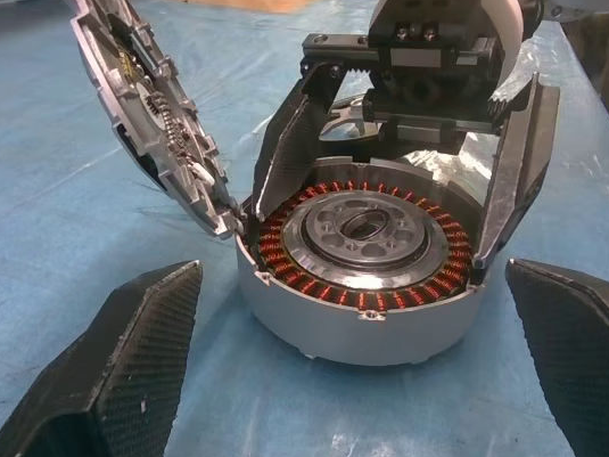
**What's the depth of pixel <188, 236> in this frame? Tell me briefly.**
Looks like 20.5 cm.

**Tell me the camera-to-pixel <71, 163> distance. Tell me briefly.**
Looks like 25.9 cm.

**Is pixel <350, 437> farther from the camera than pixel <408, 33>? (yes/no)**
no

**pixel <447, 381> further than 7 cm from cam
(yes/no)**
yes

